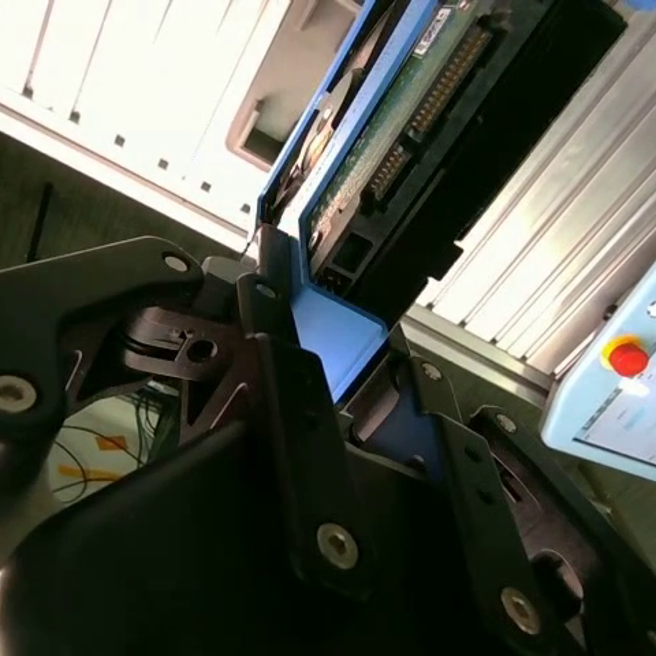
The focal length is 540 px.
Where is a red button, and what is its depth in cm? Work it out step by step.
Pixel: (629, 361)
Opposite edges: (616, 347), (641, 372)
Size in the image = √((641 − 616)² + (372 − 347)²) = 35 px
True size ≈ 3.0 cm
Distance = focal length × true size ÷ size in the image = 540 × 3.0 ÷ 35 = 46.3 cm
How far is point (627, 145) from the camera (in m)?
0.437
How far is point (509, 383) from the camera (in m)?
0.562
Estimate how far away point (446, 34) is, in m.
0.111
